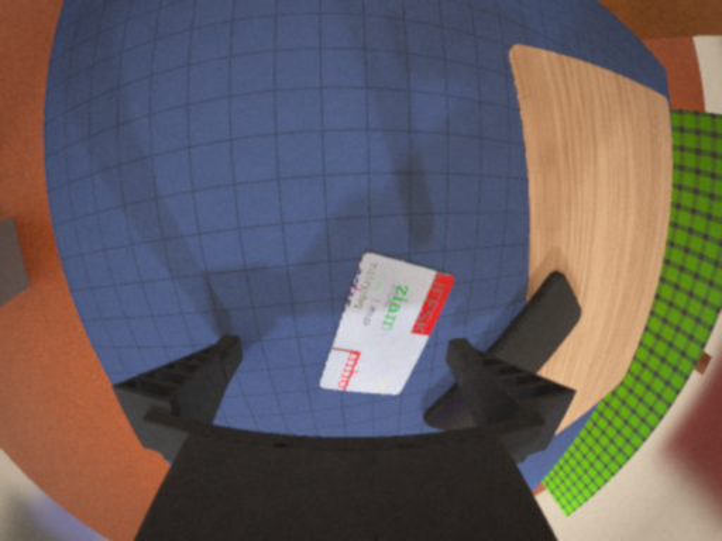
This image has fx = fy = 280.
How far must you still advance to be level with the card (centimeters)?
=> 1.6 centimeters
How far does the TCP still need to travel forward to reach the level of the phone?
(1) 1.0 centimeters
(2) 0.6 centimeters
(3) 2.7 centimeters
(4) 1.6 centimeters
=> 3
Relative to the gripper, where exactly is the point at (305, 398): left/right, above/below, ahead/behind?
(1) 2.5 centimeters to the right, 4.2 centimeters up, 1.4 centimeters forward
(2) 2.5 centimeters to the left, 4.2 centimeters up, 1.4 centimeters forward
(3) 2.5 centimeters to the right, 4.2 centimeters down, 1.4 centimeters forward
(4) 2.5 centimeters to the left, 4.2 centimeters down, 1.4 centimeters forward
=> 4
